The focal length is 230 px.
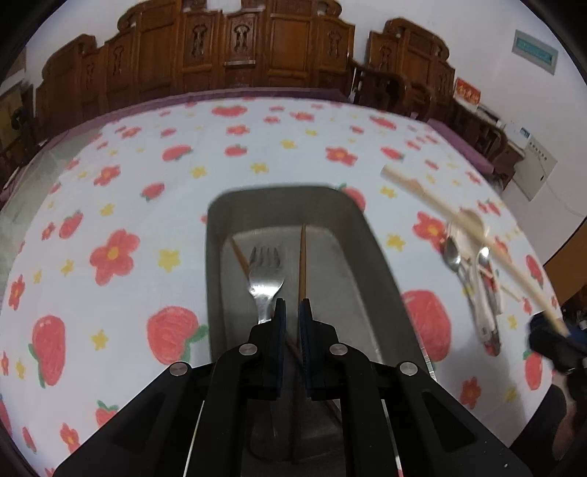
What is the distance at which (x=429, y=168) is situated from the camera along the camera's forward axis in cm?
37.2

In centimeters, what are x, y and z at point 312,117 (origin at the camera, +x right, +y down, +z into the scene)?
(4.2, -28.4, 42.7)

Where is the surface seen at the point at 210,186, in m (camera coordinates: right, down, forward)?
(-0.102, -0.078, 0.256)

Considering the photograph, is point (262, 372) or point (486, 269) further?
point (486, 269)

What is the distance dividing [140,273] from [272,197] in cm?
14.4

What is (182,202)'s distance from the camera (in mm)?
235

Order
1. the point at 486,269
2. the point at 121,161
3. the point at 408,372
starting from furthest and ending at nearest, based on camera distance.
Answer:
the point at 121,161 > the point at 486,269 > the point at 408,372

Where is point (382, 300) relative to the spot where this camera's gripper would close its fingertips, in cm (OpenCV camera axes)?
(6.7, 0.4, 2.8)

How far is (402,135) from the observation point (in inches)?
17.88

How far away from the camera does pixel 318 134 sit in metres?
0.374

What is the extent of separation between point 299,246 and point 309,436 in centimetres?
16.5

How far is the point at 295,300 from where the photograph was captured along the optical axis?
0.181 m

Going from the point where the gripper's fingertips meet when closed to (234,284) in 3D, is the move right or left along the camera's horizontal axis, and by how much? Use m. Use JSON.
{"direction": "left", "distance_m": 0.049}

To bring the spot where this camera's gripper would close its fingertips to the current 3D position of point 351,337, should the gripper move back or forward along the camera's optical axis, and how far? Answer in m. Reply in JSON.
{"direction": "forward", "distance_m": 0.038}

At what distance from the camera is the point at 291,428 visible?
0.121 metres

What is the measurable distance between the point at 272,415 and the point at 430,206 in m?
0.330

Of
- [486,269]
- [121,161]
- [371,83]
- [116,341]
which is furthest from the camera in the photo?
[371,83]

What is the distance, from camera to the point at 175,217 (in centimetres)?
22.0

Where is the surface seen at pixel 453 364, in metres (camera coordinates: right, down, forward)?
(0.155, 0.111, 0.156)

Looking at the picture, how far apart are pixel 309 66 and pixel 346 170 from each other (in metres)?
1.020

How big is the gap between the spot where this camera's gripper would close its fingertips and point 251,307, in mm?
55

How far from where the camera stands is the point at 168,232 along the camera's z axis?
0.209 meters

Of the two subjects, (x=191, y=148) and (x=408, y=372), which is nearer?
(x=408, y=372)

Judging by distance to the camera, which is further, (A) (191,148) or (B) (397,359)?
(A) (191,148)

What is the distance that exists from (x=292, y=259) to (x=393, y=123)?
1.769ft

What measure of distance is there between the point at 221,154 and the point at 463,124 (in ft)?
5.088

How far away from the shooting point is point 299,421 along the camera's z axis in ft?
0.409
